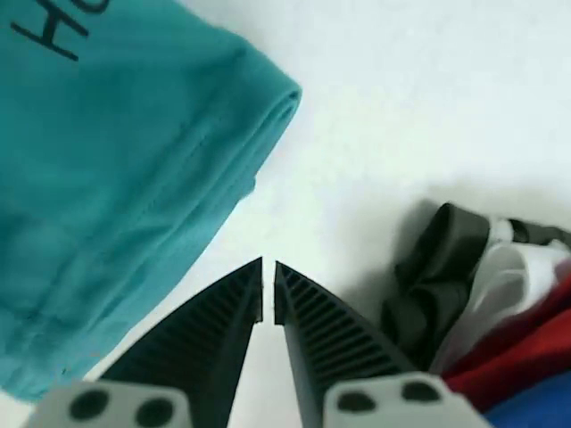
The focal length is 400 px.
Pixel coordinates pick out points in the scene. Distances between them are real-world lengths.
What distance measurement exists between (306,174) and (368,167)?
26 millimetres

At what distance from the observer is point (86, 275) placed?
0.144m

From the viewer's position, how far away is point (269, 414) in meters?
0.179

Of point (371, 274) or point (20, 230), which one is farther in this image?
point (371, 274)

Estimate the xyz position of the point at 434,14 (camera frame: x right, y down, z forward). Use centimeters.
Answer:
(5.4, -7.7, 15.6)

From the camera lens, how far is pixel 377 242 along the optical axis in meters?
0.170

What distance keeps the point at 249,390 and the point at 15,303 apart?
97mm

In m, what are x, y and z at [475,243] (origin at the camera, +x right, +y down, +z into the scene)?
(0.070, 0.011, 0.157)

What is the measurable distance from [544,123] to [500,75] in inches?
1.14

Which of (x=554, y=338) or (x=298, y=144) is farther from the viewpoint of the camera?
(x=298, y=144)

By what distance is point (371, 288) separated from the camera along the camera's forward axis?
173 mm

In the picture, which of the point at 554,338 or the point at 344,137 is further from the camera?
the point at 344,137

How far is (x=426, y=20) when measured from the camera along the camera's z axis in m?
0.156

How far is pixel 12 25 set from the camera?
0.429ft

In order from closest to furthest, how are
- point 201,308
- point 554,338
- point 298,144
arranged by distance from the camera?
point 201,308
point 554,338
point 298,144

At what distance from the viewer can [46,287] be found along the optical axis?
5.66 inches

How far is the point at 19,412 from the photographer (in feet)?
0.538

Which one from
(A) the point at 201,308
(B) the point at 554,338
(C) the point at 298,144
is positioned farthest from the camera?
(C) the point at 298,144

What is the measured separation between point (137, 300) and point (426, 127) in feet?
0.432

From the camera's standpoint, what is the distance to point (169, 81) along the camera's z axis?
0.140 metres

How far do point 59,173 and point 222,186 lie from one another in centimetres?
5.7

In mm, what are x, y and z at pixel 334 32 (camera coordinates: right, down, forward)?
(15, -69, 152)
